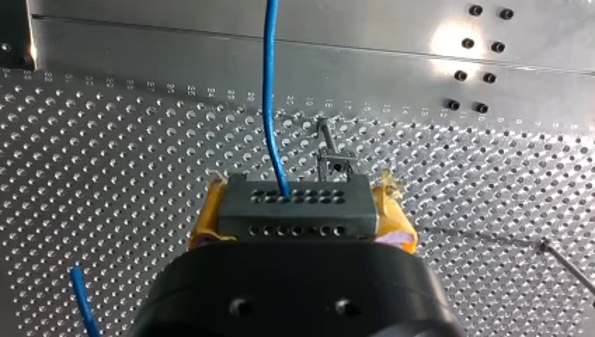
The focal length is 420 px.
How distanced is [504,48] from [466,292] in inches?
11.65

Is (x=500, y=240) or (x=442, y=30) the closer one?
(x=442, y=30)

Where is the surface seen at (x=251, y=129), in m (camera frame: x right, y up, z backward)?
(-0.051, 0.055, -0.456)

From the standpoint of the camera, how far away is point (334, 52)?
427 millimetres

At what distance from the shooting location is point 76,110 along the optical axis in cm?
44.5

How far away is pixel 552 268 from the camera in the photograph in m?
0.527

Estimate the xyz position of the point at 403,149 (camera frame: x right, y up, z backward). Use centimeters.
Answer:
(11.5, 3.4, -46.6)

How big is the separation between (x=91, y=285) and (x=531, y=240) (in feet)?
1.769

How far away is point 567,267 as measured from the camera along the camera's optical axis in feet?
1.551

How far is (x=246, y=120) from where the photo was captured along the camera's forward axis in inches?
17.81

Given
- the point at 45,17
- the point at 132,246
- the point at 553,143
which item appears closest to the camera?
the point at 45,17

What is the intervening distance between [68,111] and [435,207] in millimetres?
417

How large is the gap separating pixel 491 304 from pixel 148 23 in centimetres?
51.9

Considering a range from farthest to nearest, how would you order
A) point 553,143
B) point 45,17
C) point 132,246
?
point 132,246 → point 553,143 → point 45,17

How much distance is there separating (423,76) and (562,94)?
149 mm

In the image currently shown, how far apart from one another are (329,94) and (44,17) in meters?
0.289

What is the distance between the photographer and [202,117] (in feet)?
1.475

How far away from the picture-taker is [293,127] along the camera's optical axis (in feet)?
1.493

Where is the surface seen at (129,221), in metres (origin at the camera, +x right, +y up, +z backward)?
(-0.199, -0.048, -0.497)

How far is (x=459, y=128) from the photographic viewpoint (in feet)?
1.502

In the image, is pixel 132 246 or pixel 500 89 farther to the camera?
pixel 132 246

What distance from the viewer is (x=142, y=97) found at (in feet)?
1.448
